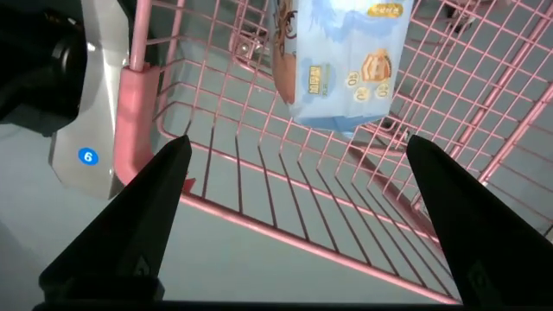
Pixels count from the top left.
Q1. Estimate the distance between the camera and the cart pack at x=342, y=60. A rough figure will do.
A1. 17 centimeters

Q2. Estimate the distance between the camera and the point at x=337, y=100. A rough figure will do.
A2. 18 centimeters

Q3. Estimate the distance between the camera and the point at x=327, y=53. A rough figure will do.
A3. 17 centimeters

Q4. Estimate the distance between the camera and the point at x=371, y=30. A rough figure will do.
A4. 17 centimeters

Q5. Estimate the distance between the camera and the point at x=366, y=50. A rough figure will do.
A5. 17 centimeters

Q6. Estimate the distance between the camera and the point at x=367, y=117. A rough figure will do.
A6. 19 centimeters

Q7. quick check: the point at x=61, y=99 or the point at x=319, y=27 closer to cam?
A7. the point at x=319, y=27

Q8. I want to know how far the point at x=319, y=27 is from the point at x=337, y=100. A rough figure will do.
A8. 5 centimeters

